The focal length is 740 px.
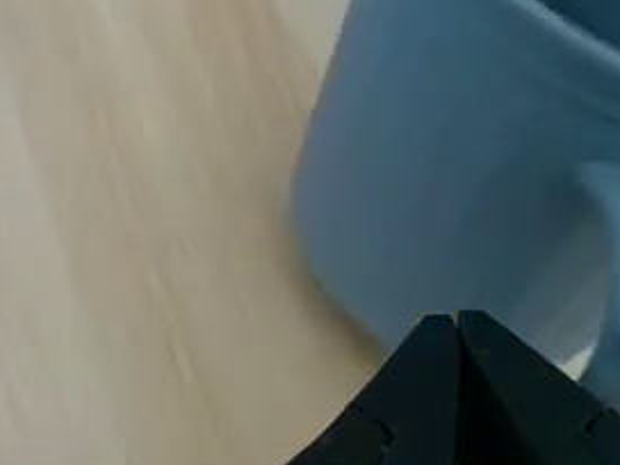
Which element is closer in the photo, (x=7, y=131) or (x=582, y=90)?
(x=582, y=90)

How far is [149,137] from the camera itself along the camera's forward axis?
18.6 cm

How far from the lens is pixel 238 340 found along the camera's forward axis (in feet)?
0.513

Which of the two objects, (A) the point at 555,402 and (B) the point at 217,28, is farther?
(B) the point at 217,28

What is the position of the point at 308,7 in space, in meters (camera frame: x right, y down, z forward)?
(0.000, -0.074, 0.243)

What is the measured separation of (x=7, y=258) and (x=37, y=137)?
0.035 meters

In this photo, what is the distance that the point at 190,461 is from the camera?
13.8 centimetres

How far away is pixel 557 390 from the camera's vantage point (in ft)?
0.240

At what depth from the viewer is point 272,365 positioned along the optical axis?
0.155m

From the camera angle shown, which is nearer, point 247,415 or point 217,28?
point 247,415

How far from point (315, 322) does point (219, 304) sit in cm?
2.1

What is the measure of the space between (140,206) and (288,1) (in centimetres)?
10.3

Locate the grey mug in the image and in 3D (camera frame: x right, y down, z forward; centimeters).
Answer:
[564,142], at (4.3, -1.5, 12.1)

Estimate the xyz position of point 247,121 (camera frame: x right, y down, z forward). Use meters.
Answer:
(-0.016, -0.030, 0.200)

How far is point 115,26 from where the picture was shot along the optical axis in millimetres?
209

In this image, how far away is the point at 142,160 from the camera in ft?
0.593

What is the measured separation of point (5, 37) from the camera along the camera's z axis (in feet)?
0.639
